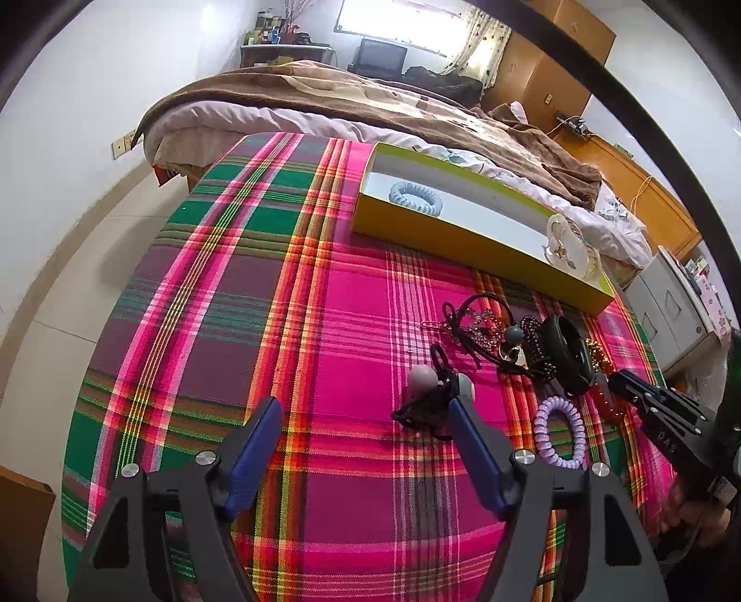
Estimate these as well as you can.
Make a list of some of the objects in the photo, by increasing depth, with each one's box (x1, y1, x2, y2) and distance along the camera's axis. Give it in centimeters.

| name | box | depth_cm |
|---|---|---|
| black hair tie | [391, 344, 460, 441] | 13.0 |
| purple spiral hair tie | [534, 396, 586, 469] | 13.2 |
| black hair tie | [442, 292, 549, 380] | 17.0 |
| black bracelet | [521, 315, 557, 382] | 18.3 |
| light blue spiral bracelet | [389, 182, 443, 217] | 26.6 |
| yellow cardboard box | [353, 143, 614, 316] | 27.3 |
| bed | [136, 61, 653, 281] | 46.0 |
| brown blanket | [134, 61, 597, 209] | 63.8 |
| brown blanket | [472, 105, 603, 210] | 93.1 |

